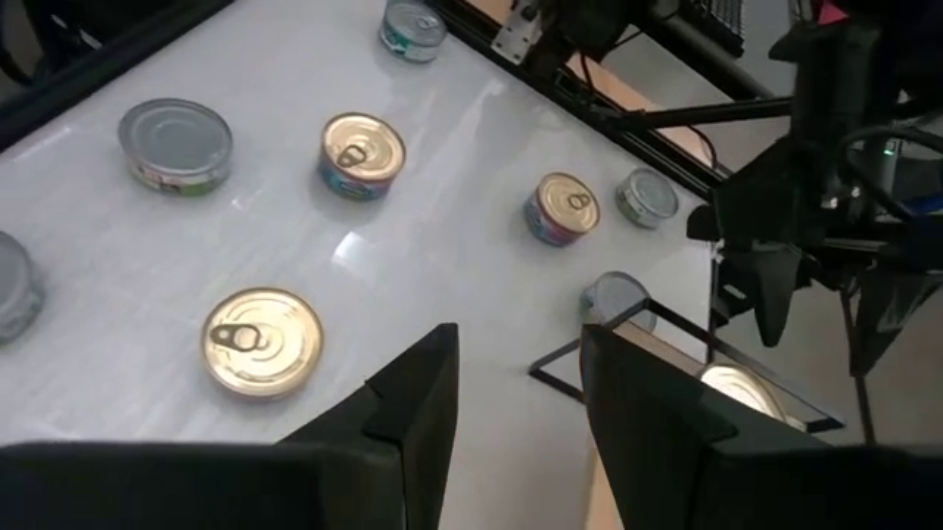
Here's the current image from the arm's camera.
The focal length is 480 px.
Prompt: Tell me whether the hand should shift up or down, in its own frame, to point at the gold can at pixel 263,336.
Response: down

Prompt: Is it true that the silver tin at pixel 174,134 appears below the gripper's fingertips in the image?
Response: no

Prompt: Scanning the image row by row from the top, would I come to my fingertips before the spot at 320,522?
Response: yes

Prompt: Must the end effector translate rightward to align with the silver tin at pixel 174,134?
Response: no

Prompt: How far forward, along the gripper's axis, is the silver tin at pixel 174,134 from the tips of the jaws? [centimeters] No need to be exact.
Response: 33 centimeters

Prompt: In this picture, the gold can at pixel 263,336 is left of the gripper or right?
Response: left

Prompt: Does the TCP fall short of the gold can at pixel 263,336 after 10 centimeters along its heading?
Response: yes

